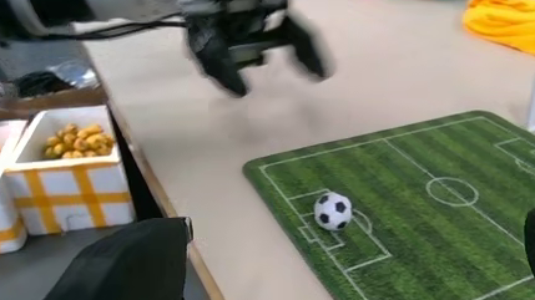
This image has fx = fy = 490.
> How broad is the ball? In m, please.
0.022 m
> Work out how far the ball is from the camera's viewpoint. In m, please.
0.296 m
